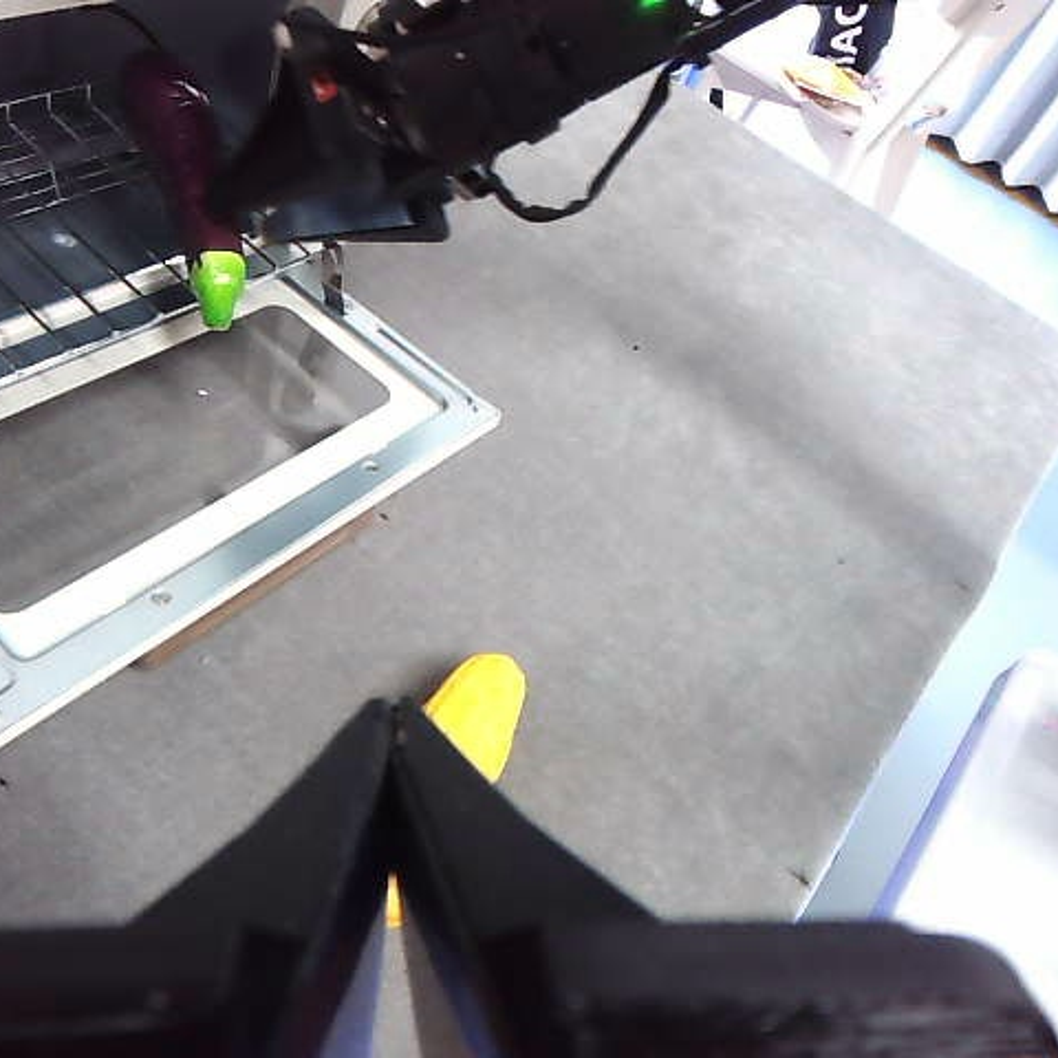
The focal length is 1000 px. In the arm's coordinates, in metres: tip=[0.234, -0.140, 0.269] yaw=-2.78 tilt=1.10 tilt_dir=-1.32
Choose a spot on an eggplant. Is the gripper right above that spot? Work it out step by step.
Eggplant: pixel (164, 100)
Spot straight below the gripper: below the picture
Offset right in the picture: about -0.078 m
Offset up in the picture: about 0.384 m
Picture right, in the arm's axes = (cos(yaw), sin(yaw)) = (cos(-2.78), sin(-2.78)) = (-0.935, -0.354)
Picture up, in the arm's axes = (-sin(yaw), cos(yaw)) = (0.354, -0.935)
Move = offset right * picture right + offset up * picture up = -0.078 * (-0.935, -0.354) + 0.384 * (0.354, -0.935) = (0.209, -0.331) m
Target = tip + move = (0.234, -0.140) + (0.209, -0.331) = (0.443, -0.471) m
Distance to move = sqrt(0.209^2 + (-0.331)^2) = 0.391 m
Lined up (within 0.02 m)? 0.391 >= 0.02, so no
